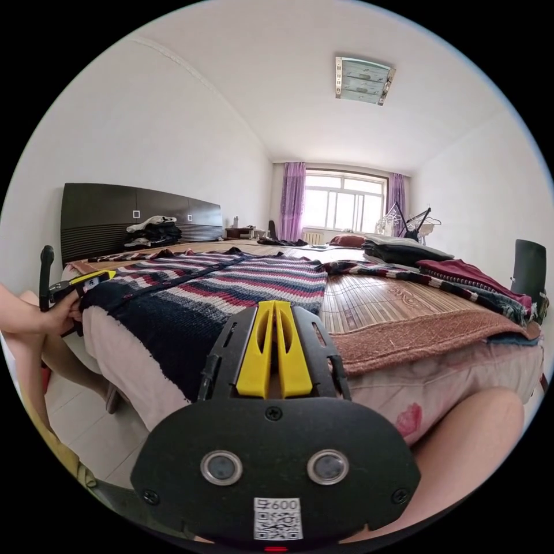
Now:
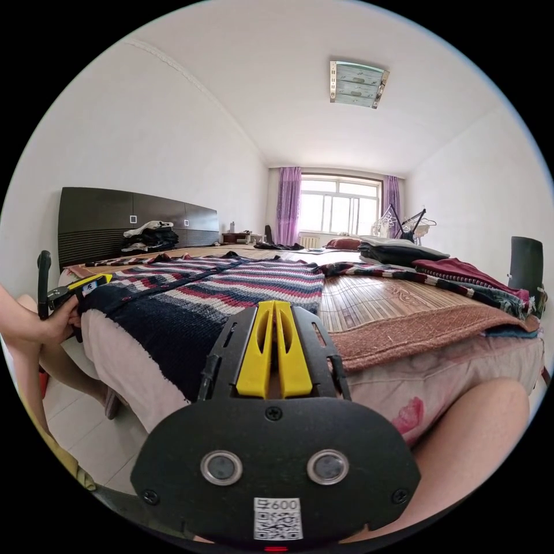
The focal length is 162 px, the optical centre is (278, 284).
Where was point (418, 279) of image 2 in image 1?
[422, 281]
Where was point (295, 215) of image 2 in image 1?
[299, 211]
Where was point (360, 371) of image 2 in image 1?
[361, 375]
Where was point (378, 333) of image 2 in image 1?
[380, 336]
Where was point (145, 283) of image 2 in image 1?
[147, 279]
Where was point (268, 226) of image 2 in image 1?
[271, 221]
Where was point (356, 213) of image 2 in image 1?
[360, 210]
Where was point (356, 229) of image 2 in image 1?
[361, 227]
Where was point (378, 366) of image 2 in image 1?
[378, 371]
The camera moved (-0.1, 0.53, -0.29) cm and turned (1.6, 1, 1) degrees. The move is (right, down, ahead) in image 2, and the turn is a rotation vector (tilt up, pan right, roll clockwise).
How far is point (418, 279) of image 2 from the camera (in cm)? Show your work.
In image 1: (422, 281)
Lens distortion: too large to triangulate
Depth: about 25.5 cm
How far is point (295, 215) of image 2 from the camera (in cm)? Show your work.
In image 1: (299, 211)
Lens distortion: small
Without the rotation = (299, 211) rotated by (-1.6, -1, -1) degrees = (295, 216)
Shift in y = 216 - 215 = 1 px, too small to triangulate
Depth: about 412.7 cm
